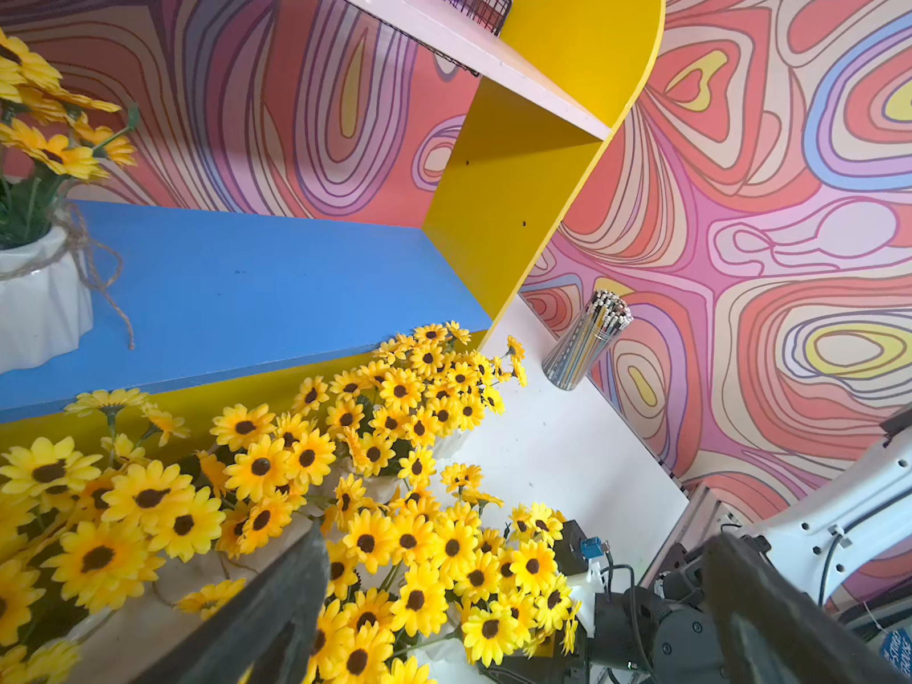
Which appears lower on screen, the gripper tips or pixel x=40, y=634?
Pixel x=40, y=634 is lower in the image.
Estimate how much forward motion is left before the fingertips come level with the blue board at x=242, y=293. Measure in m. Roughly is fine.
That'd be 0.27 m.
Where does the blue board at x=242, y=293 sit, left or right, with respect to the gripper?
Left, no doubt.
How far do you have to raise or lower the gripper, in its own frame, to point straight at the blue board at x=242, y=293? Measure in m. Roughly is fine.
Go 0.04 m down.
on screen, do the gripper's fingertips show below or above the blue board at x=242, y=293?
In the picture, the gripper's fingertips are below the blue board at x=242, y=293.
